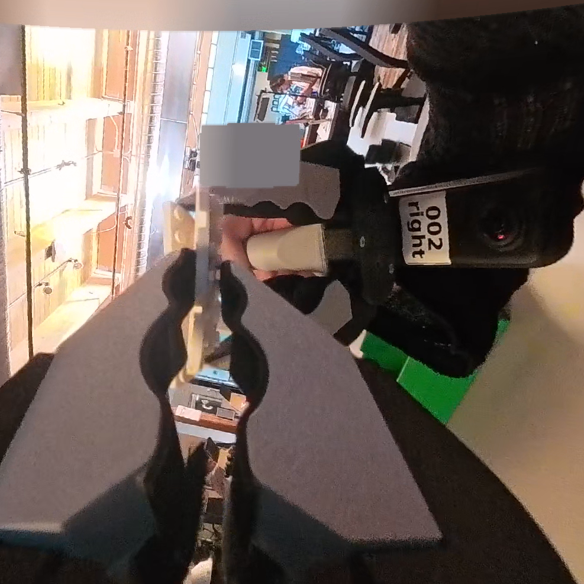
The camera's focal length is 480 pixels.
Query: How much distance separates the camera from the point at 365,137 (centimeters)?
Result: ~227.7 centimeters
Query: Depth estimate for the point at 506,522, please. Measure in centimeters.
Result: ~7.2 centimeters
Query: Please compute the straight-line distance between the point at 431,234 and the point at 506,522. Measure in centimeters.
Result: ~22.2 centimeters
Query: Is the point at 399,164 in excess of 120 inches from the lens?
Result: No
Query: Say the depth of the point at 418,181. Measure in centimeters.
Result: ~39.4 centimeters
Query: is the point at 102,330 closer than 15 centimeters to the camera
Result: Yes
